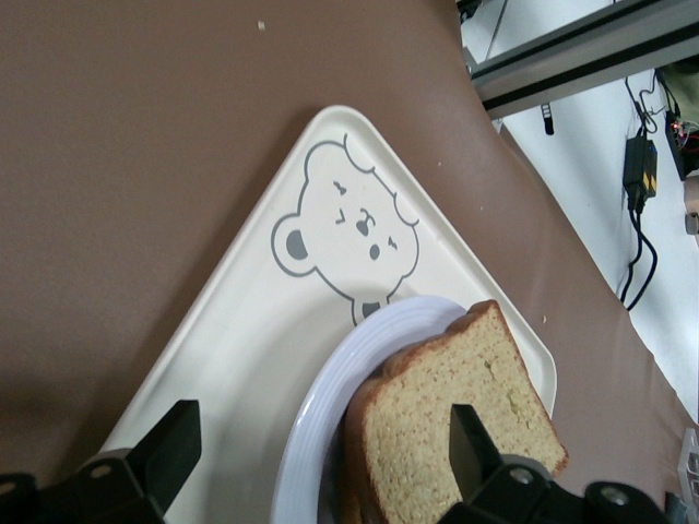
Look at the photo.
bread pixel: [481, 371]
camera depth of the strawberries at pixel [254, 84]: not in view
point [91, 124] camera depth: 17 cm
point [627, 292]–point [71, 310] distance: 78 cm
